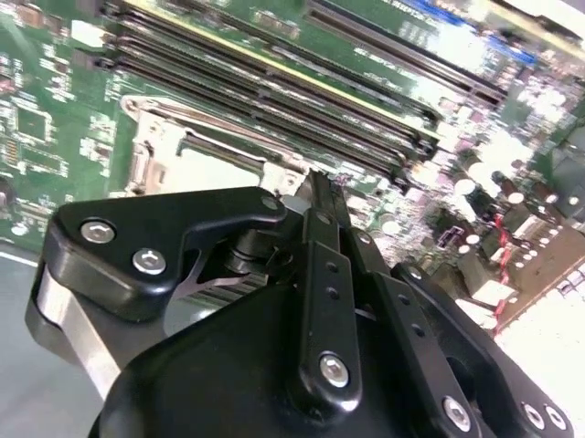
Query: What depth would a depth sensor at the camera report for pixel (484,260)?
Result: 0.191 metres or so.
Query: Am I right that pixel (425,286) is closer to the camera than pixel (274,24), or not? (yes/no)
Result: Yes
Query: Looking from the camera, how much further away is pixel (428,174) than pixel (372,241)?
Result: Roughly 0.035 metres farther from the camera.
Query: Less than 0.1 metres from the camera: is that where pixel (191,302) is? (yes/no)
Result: No
